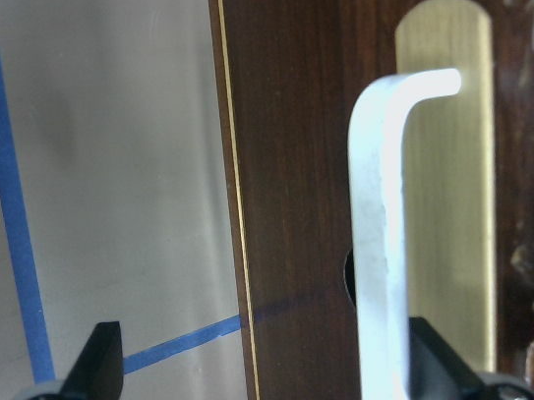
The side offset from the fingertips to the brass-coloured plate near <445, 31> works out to 51 mm right.
